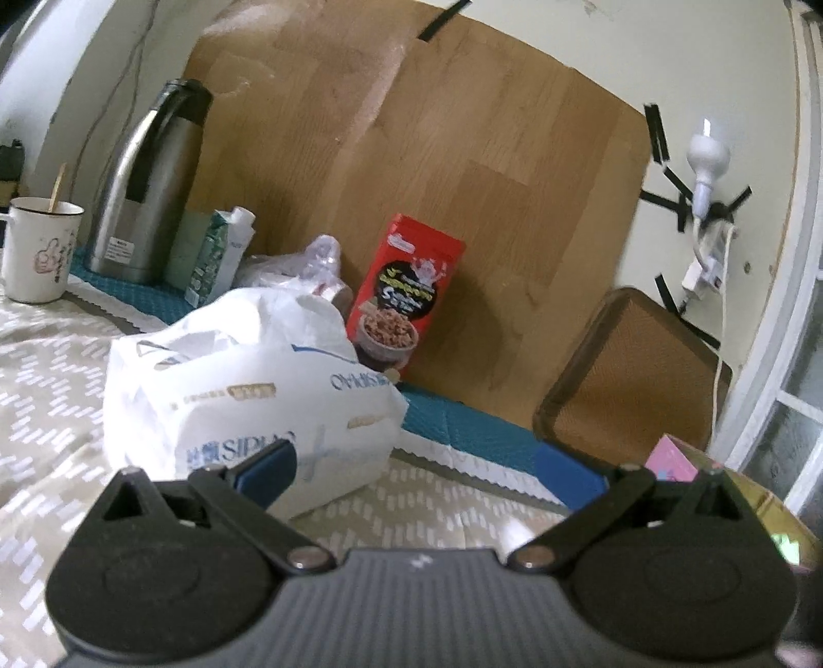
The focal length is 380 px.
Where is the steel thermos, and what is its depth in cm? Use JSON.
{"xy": [149, 185], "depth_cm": 32.6}
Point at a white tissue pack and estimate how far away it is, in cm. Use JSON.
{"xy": [247, 390], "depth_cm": 13.1}
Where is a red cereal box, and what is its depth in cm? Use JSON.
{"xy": [404, 303], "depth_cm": 39.9}
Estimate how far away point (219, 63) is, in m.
0.40
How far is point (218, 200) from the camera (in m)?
0.47
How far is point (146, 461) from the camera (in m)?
0.11
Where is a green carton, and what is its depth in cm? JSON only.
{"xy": [219, 252], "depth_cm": 37.6}
